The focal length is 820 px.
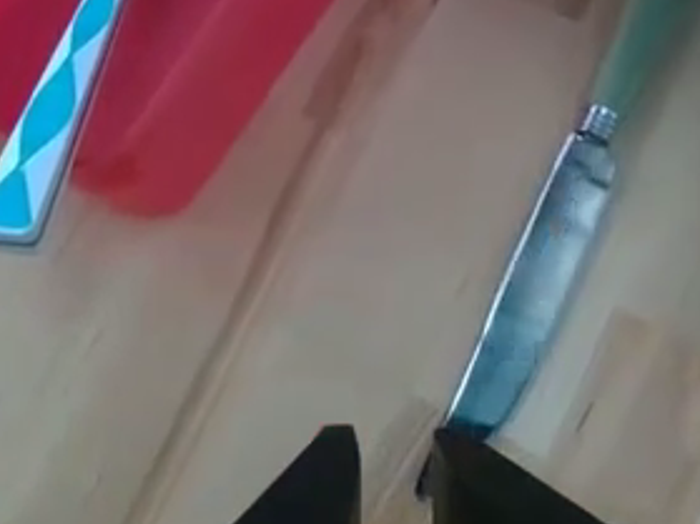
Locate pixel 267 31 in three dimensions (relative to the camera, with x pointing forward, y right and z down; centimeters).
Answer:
(24.7, -2.5, -6.9)

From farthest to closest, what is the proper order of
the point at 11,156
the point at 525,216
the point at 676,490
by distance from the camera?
the point at 525,216 > the point at 676,490 > the point at 11,156

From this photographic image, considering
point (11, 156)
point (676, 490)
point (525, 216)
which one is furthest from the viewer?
point (525, 216)

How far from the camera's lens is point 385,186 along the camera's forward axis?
0.823 feet

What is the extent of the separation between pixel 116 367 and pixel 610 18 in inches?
7.33

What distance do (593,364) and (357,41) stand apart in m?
0.124

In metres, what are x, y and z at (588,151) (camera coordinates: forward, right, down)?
(0.248, 0.071, -0.033)

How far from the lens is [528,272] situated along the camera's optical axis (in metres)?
0.241

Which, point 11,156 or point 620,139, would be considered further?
point 620,139

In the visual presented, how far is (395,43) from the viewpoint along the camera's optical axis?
26.3 centimetres

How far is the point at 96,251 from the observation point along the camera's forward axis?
25.0cm

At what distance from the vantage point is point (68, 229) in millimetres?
253

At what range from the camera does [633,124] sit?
251 millimetres

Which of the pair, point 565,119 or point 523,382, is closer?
point 523,382

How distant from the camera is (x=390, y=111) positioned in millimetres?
257

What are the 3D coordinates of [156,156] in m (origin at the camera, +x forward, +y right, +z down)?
(0.227, -0.054, -0.029)

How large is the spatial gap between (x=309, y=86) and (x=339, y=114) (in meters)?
0.014

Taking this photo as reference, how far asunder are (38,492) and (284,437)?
0.075 m

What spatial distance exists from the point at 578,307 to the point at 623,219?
30 mm

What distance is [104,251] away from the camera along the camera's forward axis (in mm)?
250

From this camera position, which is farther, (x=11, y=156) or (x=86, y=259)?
(x=86, y=259)

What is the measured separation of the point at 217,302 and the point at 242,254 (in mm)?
16

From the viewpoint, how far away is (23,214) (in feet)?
0.547
